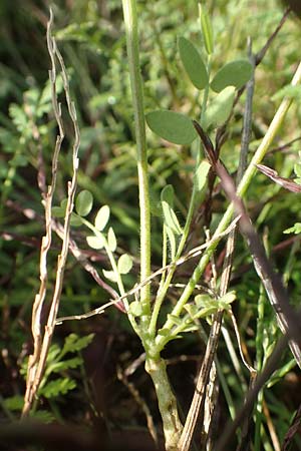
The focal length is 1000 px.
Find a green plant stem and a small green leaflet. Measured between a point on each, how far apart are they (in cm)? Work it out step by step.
Green plant stem: at (114, 271), depth ≈ 23.6 cm
Small green leaflet: at (193, 63), depth ≈ 23.7 cm
Gap in the image plane ≈ 5.3 cm
Depth gap = 23.7 - 23.6 = 0.1 cm
Total distance = sqrt(gap in the image plane^2 + depth gap^2) = sqrt(5.3^2 + 0.1^2) = 5.3 cm
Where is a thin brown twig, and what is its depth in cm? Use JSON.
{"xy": [46, 243], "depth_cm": 23.6}
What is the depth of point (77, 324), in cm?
31.2
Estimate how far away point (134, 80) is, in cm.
22.6
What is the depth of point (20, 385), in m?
0.283
